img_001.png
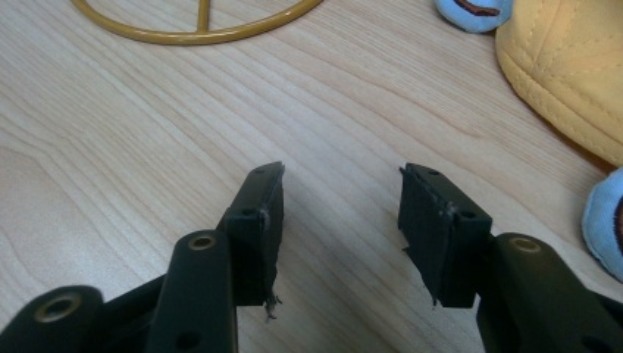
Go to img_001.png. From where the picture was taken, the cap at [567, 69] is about 12 centimetres away.
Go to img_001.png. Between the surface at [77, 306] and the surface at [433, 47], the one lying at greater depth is the surface at [433, 47].
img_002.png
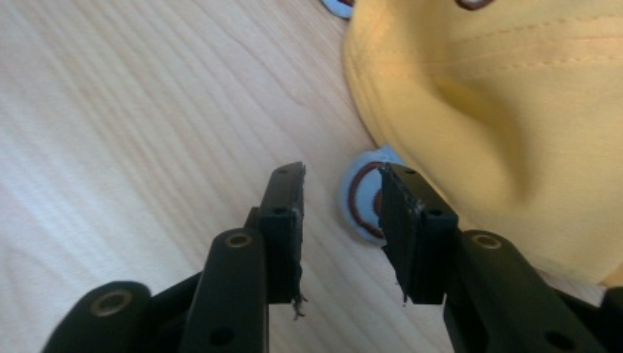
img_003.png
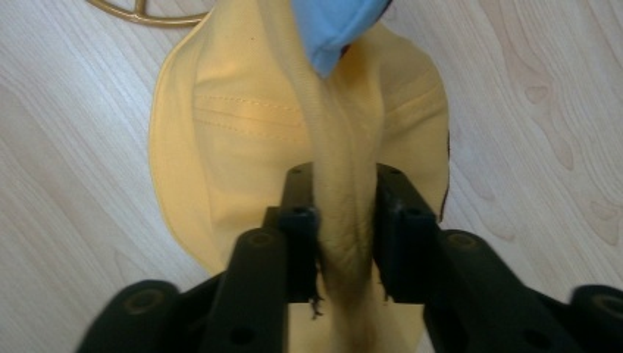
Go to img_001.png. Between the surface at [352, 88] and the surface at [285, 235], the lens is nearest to the surface at [285, 235].
